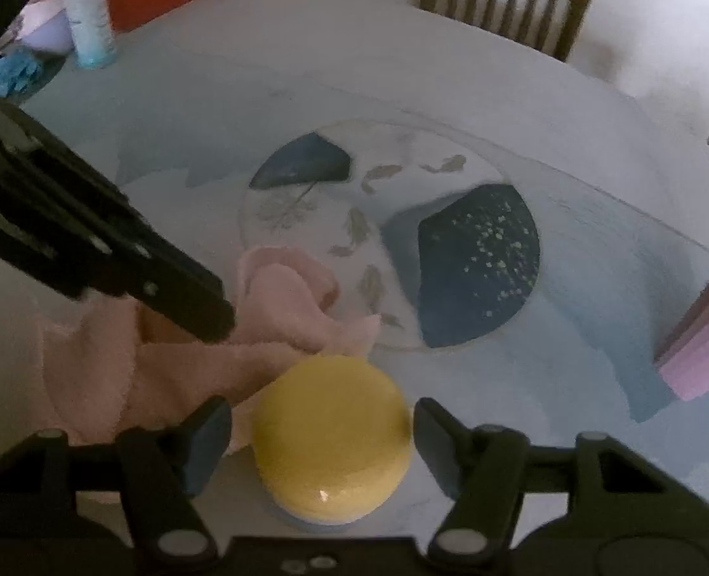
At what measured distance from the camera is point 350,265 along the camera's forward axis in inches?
13.46

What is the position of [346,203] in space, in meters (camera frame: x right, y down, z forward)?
(-0.006, -0.068, 0.378)

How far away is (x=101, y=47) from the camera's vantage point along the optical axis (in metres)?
0.469

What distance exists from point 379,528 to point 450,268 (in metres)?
0.194

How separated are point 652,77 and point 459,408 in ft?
4.461

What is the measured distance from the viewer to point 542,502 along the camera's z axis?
0.816 feet

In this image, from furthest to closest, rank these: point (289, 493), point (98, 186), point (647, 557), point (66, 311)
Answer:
point (66, 311) > point (98, 186) > point (289, 493) > point (647, 557)

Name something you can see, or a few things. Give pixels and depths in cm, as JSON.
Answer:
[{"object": "round table", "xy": [221, 73], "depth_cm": 48.6}, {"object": "yellow-lidded container", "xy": [331, 446], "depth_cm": 14.0}, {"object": "wooden chair", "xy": [510, 0], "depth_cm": 110.6}]

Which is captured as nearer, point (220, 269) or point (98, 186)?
point (98, 186)

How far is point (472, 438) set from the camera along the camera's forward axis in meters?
0.100

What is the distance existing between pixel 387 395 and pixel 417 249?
8.69 inches

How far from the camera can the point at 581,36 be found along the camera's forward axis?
112.0 centimetres

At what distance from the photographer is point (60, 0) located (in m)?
0.430

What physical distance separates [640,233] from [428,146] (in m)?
0.229

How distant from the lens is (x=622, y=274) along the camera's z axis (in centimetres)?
37.0

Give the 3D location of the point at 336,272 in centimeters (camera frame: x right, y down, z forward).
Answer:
(-1.3, -1.1, 33.6)

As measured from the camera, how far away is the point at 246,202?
14.49 inches

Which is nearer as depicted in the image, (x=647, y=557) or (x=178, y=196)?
(x=647, y=557)
